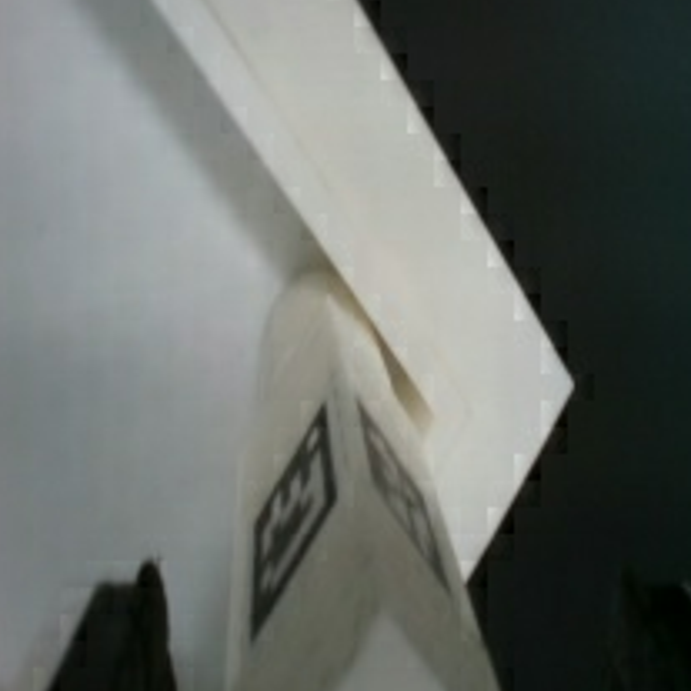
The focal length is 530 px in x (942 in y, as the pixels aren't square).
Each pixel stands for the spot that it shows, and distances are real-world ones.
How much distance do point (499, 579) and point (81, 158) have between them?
15.0 centimetres

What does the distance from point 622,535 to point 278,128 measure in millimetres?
151

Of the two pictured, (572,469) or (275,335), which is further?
(572,469)

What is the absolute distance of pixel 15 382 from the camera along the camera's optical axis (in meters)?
0.146

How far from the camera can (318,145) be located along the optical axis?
0.119 meters

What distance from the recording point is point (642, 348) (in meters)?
0.174

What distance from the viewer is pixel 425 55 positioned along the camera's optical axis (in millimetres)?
145

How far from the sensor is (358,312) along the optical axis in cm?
14.0

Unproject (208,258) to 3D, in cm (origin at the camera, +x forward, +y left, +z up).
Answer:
(14.7, 3.8, 1.4)

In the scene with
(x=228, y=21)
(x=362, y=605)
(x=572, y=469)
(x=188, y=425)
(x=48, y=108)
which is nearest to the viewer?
(x=362, y=605)

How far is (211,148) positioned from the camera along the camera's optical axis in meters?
0.141

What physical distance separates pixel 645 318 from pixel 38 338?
0.183 metres

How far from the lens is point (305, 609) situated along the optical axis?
0.079 m

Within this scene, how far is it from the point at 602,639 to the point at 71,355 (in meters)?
0.189

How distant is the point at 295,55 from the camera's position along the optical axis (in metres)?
0.114

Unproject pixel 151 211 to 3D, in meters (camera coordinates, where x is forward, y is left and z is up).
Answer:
(0.142, 0.051, 0.020)

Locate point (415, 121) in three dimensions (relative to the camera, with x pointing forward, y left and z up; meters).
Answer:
(0.120, -0.016, 0.029)

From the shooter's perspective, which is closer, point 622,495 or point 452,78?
point 452,78

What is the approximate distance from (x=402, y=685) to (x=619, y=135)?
0.132 meters

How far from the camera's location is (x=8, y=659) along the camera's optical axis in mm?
164

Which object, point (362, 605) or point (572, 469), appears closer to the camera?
point (362, 605)

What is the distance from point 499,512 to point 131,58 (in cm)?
11.7

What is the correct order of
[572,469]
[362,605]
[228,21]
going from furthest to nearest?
[572,469] > [228,21] > [362,605]
